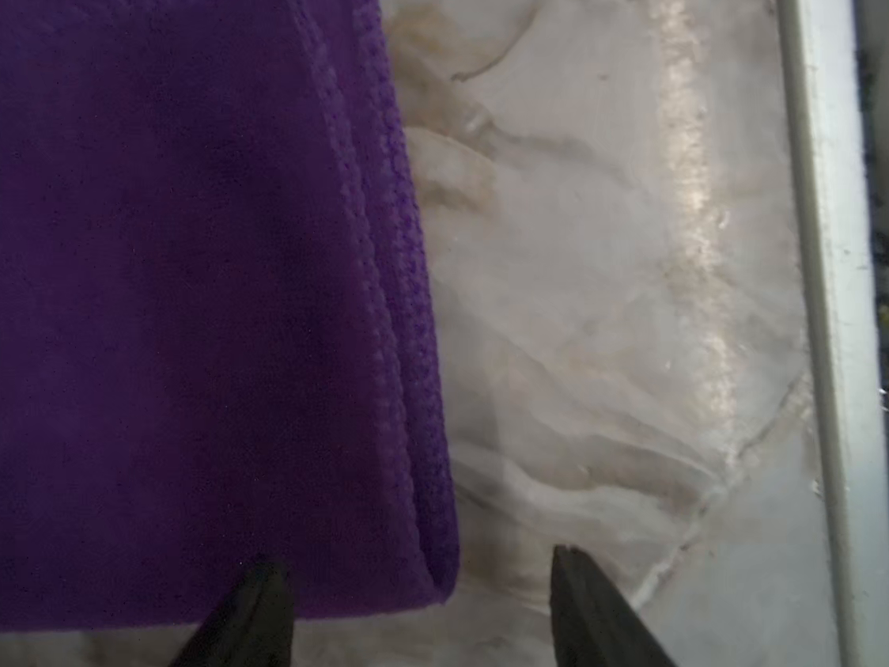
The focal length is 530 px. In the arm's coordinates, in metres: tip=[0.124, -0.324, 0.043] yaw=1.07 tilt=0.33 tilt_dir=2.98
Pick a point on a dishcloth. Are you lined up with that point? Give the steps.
Dishcloth: pixel (43, 278)
Going straight down, the gripper lands at: (436, 500)
Gap right in the picture ≈ -0.083 m
Gap up in the picture ≈ 0.047 m
Picture right, in the arm's axes = (cos(yaw), sin(yaw)) = (cos(1.07), sin(1.07)) = (0.480, 0.877)
Picture up, in the arm's axes = (-sin(yaw), cos(yaw)) = (-0.877, 0.480)
Move = gap right × picture right + gap up × picture up = -0.083 × (0.480, 0.877) + 0.047 × (-0.877, 0.480) = (-0.081, -0.050) m
New position = tip + move = (0.124, -0.324) + (-0.081, -0.050) = (0.043, -0.374) m
Distance to move = √((-0.081)² + (-0.050)²) = 0.095 m
Lined up (within 0.02 m)? 0.095 ≥ 0.02, so no
